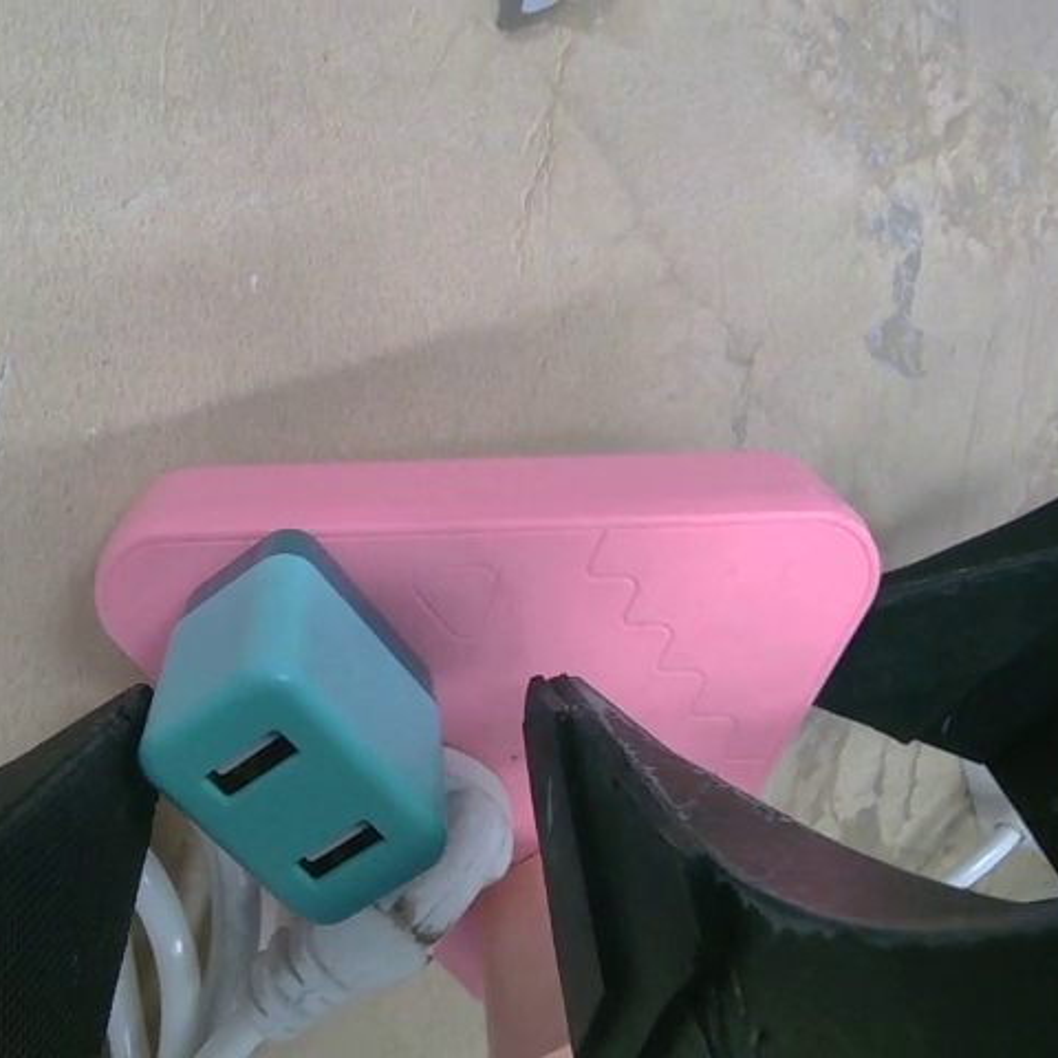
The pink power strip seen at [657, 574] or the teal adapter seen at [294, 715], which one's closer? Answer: The teal adapter is the nearer one.
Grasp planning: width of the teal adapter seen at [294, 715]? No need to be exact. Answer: It's about 5 cm across.
